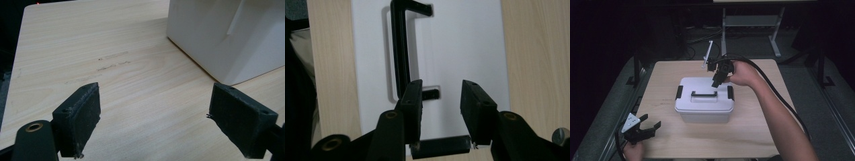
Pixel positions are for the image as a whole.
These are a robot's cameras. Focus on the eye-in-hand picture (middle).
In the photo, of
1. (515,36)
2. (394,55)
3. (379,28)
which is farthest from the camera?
(515,36)

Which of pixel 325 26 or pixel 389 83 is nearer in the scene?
pixel 389 83

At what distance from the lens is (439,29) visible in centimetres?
16.7

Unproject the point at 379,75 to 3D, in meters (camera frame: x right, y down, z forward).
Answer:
(-0.053, -0.006, 0.162)

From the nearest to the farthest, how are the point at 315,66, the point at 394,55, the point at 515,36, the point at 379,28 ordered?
the point at 394,55 < the point at 379,28 < the point at 315,66 < the point at 515,36

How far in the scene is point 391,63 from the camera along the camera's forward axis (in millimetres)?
164

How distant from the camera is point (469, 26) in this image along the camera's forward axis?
0.168 meters

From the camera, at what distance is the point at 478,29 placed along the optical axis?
16.8 centimetres

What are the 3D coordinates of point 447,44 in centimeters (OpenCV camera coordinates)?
(2.3, -4.2, 16.7)

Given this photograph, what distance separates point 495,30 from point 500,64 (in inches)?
1.55

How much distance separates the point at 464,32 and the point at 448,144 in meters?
0.130

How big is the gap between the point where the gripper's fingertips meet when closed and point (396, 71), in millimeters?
51

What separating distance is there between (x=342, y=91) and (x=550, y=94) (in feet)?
1.495

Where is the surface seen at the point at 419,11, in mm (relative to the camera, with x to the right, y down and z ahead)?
(-8, -76, 159)

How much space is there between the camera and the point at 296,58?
1.184 feet

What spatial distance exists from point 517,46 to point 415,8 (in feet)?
0.894

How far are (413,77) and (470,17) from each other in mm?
96

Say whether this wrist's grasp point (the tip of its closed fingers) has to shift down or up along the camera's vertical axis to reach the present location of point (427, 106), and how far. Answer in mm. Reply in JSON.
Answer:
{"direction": "down", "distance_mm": 20}

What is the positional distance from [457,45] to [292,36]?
0.432 meters

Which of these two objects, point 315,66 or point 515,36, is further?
point 515,36

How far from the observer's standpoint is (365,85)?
161 mm

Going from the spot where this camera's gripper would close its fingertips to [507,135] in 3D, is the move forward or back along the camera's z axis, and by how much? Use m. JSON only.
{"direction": "back", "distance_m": 0.055}

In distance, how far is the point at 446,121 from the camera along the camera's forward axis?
0.166 metres

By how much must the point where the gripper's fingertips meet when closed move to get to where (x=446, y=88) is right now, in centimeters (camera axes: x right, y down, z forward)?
(1.3, 0.1, 5.4)

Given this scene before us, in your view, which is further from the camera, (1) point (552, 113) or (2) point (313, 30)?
(1) point (552, 113)

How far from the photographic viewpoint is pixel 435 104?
0.165 metres

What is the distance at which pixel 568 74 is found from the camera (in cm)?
33.2
